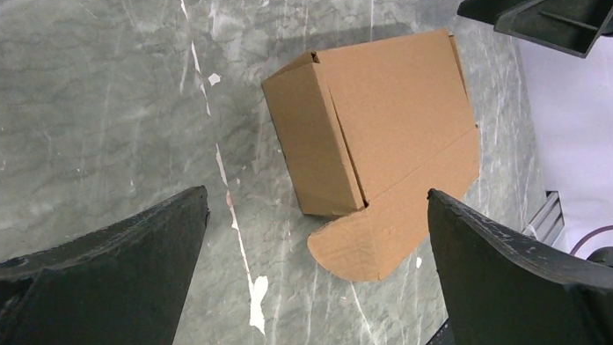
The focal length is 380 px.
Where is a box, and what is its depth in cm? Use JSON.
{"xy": [369, 106], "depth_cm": 23.5}
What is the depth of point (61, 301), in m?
0.069
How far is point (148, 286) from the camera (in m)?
0.102
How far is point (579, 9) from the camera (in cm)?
30.6
